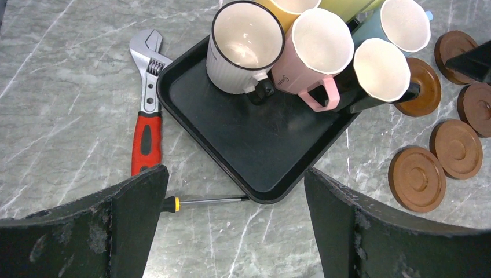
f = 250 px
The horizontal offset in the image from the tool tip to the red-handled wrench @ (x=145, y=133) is 12.6 centimeters to the left.
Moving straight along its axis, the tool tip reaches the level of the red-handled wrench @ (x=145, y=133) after 13.1 centimeters.
